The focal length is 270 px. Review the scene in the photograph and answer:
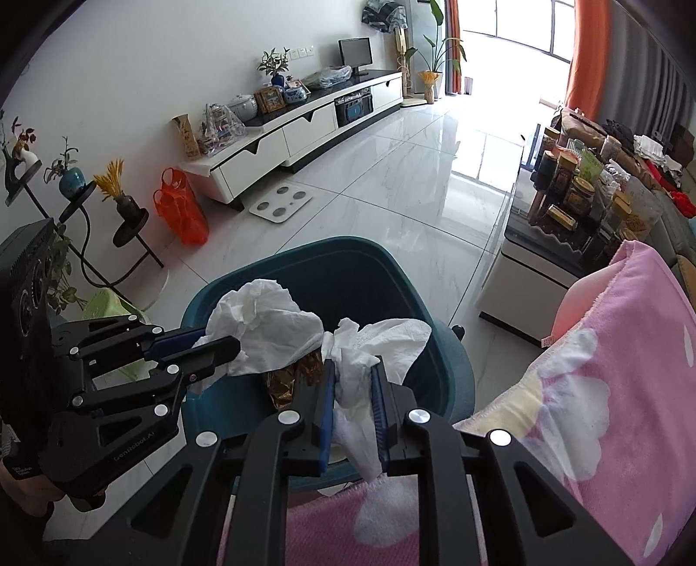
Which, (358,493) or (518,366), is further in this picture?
(518,366)

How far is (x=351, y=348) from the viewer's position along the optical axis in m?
0.129

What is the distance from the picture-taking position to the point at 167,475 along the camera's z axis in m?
0.046

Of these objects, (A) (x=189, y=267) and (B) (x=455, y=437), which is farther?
(A) (x=189, y=267)

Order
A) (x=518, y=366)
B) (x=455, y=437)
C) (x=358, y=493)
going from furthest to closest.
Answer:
(x=518, y=366) → (x=358, y=493) → (x=455, y=437)

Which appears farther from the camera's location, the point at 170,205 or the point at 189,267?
the point at 189,267

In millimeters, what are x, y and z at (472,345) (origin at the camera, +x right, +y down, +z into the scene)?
(401, 143, 807)

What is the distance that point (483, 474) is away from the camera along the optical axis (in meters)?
0.057

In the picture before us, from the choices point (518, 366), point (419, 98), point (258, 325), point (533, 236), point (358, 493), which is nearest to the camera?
point (358, 493)

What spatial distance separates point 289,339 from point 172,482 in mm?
119

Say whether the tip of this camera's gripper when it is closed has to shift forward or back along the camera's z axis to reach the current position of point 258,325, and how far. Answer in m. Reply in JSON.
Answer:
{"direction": "forward", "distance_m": 0.030}

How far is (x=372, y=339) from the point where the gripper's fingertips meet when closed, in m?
0.022

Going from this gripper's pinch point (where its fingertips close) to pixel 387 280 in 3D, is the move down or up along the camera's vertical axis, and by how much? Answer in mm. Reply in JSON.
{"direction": "up", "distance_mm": 54}

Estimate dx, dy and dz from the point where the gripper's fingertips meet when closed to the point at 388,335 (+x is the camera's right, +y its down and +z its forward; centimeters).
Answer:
(1.9, -1.9, 0.9)

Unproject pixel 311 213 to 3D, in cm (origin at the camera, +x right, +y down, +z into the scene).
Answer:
(-19.1, -43.4, 126.5)

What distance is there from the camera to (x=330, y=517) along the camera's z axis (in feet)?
0.287

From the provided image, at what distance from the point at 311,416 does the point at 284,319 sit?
3.44 inches

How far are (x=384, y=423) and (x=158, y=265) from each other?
1587 mm

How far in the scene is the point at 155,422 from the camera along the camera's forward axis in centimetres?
8.0

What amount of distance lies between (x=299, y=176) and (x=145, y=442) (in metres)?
1.634

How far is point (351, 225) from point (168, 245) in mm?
1090

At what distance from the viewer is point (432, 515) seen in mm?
41

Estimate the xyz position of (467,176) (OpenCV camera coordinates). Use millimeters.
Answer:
(710, -760, 1378)

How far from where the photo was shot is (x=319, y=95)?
4.413 ft

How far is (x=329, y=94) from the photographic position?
133.5cm

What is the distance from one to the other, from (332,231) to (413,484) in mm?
1164

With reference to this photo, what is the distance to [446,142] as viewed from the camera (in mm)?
1628
